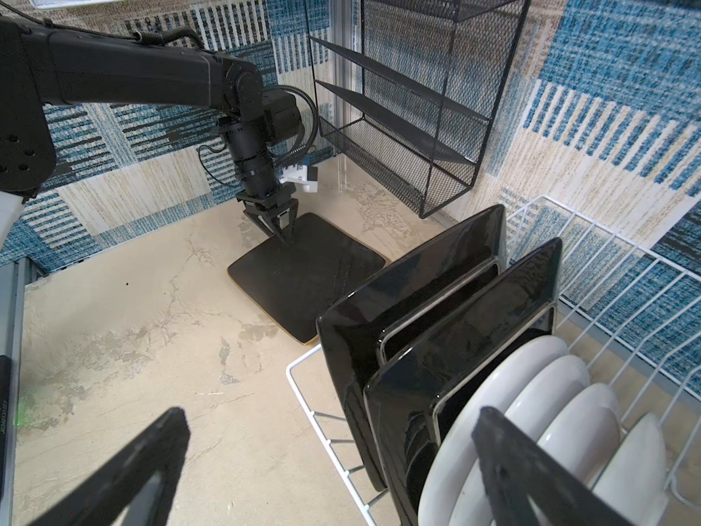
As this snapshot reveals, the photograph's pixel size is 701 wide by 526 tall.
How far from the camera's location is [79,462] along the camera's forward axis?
336 millimetres

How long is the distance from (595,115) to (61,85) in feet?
1.886

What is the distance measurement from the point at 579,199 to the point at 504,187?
0.108 m

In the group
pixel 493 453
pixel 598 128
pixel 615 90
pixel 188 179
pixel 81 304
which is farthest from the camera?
pixel 188 179

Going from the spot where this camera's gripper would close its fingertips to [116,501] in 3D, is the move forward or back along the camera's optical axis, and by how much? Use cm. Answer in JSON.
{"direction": "back", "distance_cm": 3.3}

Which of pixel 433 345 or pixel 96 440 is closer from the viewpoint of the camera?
pixel 433 345

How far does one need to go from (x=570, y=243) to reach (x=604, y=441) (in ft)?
1.121

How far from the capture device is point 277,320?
1.469 feet

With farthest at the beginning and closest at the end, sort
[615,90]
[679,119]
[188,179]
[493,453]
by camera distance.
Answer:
1. [188,179]
2. [615,90]
3. [679,119]
4. [493,453]

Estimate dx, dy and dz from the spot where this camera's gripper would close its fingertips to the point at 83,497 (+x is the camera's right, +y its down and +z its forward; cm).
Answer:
(-5.0, -0.4, -3.7)

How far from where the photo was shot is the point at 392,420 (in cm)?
19.5

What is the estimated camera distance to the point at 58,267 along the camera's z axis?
58.4 cm

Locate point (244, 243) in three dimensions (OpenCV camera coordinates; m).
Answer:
(-0.210, -0.036, 0.570)

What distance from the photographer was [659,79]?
0.333 meters

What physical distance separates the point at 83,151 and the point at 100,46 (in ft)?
1.200

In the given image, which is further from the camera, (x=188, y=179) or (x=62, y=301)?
(x=188, y=179)

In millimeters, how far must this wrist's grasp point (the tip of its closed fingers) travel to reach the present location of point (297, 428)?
316

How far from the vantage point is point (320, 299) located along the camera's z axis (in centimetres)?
47.6

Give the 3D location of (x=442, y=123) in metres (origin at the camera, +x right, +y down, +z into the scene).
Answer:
(0.159, -0.228, 0.529)

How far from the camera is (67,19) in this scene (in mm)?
409

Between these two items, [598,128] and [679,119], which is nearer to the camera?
[679,119]

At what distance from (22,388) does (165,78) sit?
0.446 metres

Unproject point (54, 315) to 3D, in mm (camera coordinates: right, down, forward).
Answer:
(-492, 82, 459)

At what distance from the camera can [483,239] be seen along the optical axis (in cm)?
28.4

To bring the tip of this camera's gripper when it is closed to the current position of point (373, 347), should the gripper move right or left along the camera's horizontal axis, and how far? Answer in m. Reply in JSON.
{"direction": "right", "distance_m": 0.023}

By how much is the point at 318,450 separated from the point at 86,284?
489 mm

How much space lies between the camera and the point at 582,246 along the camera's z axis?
0.458 meters
